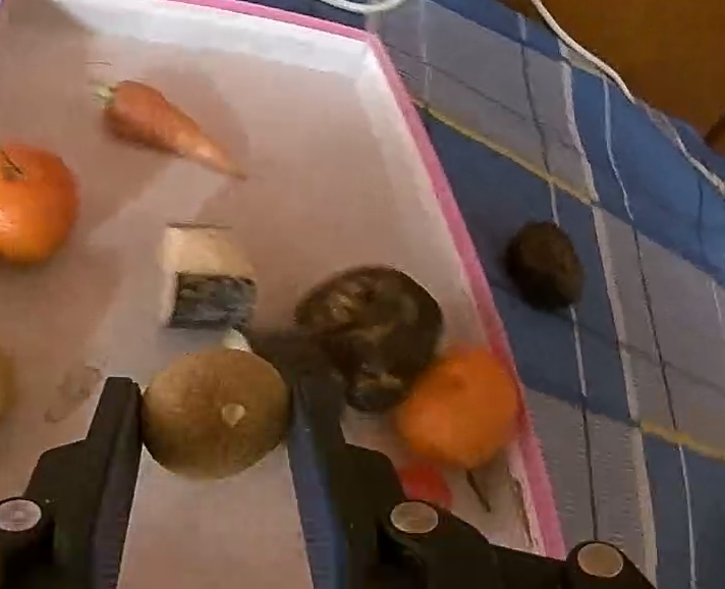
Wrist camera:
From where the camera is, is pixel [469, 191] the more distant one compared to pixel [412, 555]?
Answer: Yes.
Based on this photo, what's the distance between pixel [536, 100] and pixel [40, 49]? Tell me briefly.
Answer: The 3D distance between pixel [536, 100] and pixel [40, 49] comes to 33.4 cm.
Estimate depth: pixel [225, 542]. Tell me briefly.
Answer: In this image, the depth of pixel [225, 542] is roughly 16.7 cm.
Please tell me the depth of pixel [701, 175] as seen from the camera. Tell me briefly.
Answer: Seen from the camera, pixel [701, 175] lies at a depth of 45.9 cm.
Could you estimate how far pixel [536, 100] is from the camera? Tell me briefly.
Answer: Looking through the camera, pixel [536, 100] is about 42.8 cm away.
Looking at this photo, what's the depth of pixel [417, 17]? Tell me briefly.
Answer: From the viewpoint of this photo, pixel [417, 17] is 41.2 cm away.
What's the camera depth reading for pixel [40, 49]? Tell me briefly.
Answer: The camera sees pixel [40, 49] at a depth of 23.1 cm.
